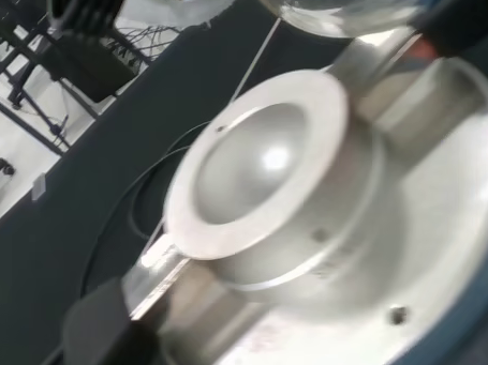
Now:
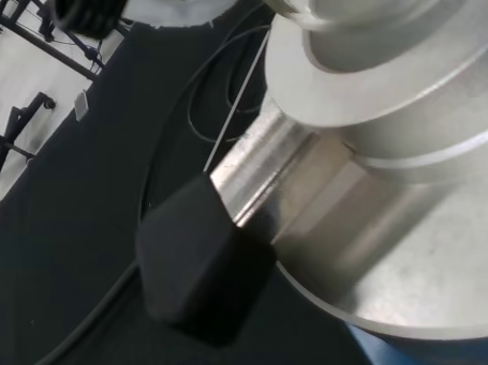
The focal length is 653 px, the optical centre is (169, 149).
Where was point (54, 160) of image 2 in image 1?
[6, 235]
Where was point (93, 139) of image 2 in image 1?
[45, 221]
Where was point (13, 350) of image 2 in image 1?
out of view
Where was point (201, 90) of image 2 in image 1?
[143, 190]
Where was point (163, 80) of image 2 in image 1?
[113, 176]
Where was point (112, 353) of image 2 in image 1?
out of view
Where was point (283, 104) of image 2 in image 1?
[172, 237]
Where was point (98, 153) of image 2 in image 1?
[47, 234]
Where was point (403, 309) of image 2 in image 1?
out of view
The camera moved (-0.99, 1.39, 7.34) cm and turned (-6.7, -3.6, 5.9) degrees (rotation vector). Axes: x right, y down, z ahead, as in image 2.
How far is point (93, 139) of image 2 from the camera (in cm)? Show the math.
Match in image 1: (45, 221)
Lens distortion: small
Without the rotation = (45, 221) rotated by (6.7, 3.6, -5.9) degrees = (92, 154)
Disparity in y = 154 − 139 = 15 px
Pixels from centre = 154 − 149 = 5 px
Depth = (focal length × move down − pixels from centre × move ahead) ÷ disparity = (653 × 1.39 − 5 × 7.34) ÷ 15 = (907.67 − 36.7) ÷ 15 = 870.97 ÷ 15 = 58.1 cm
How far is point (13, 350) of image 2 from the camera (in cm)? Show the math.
Match in image 1: out of view, so can't triangulate
Depth ≈ 49.0 cm
